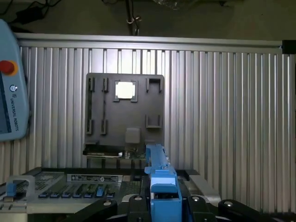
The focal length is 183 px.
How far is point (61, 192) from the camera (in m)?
0.35
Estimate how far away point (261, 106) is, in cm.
50.6
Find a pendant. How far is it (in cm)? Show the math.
Location: (9, 92)
Endpoints: (14, 36), (14, 139)
Size in the image = 139 − 36 = 103 px
Real size ≈ 25.3 cm
Depth = focal length × real size ÷ size in the image = 183 × 25.3 ÷ 103 = 45.0 cm
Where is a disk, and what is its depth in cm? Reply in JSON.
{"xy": [159, 173], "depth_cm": 11.6}
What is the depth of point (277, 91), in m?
0.51
